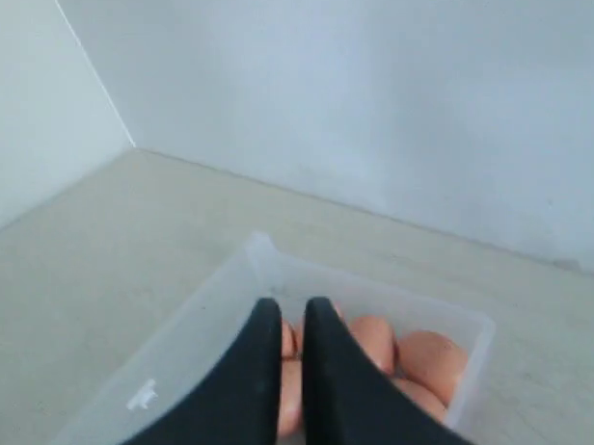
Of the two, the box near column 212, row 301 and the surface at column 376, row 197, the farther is the surface at column 376, row 197.
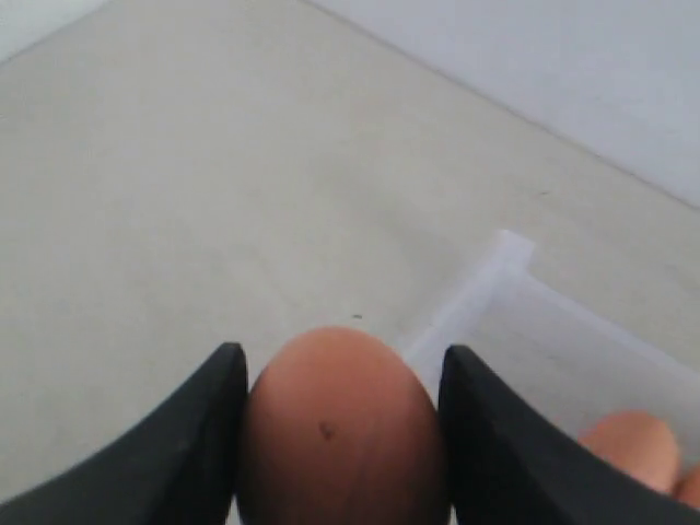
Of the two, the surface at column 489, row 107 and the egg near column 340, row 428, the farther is the surface at column 489, row 107.
